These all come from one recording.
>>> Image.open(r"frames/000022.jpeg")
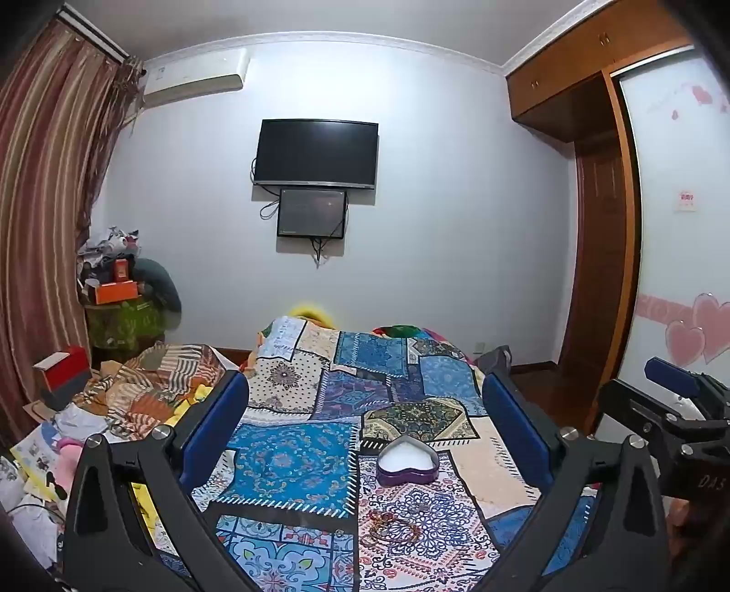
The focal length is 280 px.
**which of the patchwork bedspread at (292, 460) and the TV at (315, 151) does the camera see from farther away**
the TV

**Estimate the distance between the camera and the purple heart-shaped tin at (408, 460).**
approx. 0.399 m

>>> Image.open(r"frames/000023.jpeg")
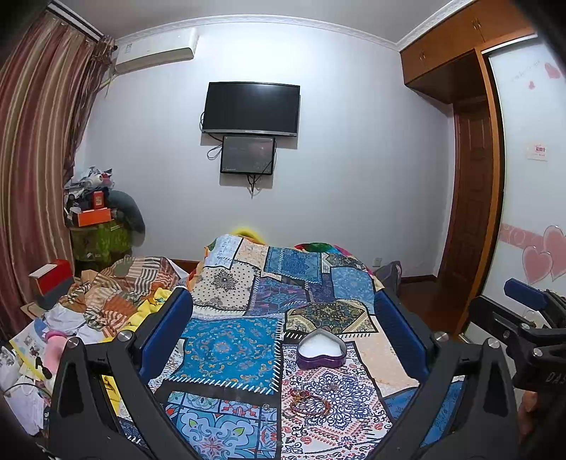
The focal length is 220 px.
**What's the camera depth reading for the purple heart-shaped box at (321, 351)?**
approx. 0.391 m

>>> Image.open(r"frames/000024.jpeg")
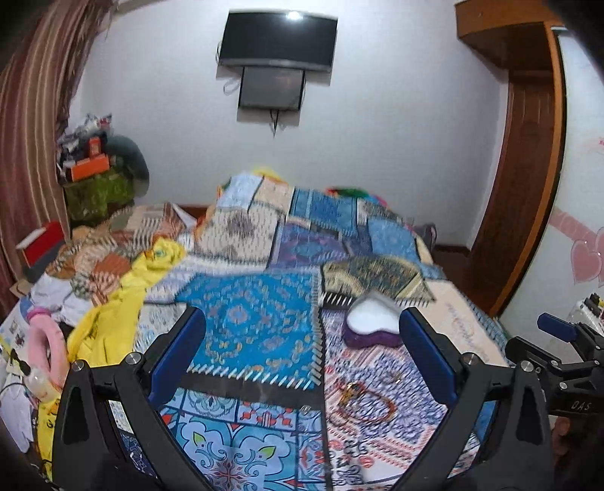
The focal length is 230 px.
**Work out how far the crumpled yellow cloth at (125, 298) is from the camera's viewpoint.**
approx. 0.366 m

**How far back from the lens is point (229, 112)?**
approx. 1.327 m

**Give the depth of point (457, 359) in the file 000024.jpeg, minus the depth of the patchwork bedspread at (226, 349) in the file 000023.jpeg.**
-0.348 m

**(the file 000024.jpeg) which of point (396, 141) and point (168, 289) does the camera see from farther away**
point (396, 141)

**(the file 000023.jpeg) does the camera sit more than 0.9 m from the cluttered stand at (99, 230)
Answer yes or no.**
yes

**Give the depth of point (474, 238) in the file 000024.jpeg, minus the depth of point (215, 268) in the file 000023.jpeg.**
1.095 m

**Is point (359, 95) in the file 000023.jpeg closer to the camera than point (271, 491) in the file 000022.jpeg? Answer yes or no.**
no

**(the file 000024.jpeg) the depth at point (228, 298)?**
approx. 0.366 m

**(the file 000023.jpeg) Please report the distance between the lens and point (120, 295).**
approx. 0.739 m

